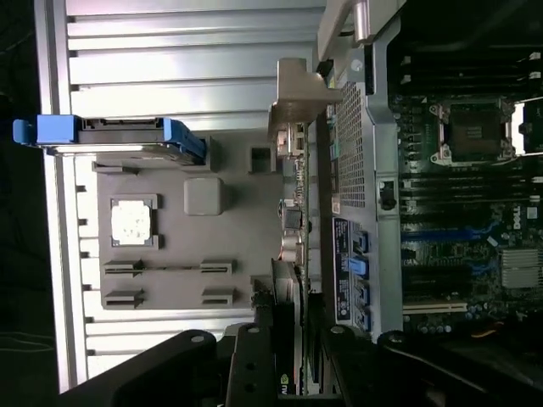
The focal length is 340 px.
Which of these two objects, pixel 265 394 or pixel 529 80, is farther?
pixel 529 80

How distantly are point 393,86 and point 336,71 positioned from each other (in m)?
0.080

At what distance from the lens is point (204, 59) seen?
1.286ft

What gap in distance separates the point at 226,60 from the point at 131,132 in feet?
0.649

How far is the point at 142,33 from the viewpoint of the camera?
1.284 ft

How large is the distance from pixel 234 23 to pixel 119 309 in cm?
35.7

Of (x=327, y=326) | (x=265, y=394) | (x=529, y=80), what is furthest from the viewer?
(x=529, y=80)

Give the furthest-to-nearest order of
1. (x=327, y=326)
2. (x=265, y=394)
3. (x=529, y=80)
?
1. (x=529, y=80)
2. (x=327, y=326)
3. (x=265, y=394)

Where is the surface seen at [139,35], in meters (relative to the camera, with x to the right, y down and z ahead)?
(-0.155, -0.204, 0.392)

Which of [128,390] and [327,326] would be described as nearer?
[128,390]

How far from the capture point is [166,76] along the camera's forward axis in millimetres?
393

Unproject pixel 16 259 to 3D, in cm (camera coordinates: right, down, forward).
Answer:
(-97.7, 19.8, 127.0)

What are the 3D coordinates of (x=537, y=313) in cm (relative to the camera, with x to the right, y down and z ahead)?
(31.2, 12.4, 38.6)

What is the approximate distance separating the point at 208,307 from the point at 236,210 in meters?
0.114

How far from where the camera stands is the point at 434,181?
1.239 ft

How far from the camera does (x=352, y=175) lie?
28.8 centimetres

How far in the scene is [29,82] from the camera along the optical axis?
1233 mm

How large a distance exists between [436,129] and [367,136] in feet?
0.607

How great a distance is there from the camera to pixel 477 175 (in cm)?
37.8

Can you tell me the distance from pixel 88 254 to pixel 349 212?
0.313 metres

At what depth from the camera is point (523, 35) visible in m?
0.343

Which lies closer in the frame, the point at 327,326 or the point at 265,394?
the point at 265,394

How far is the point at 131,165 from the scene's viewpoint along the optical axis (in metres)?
0.365
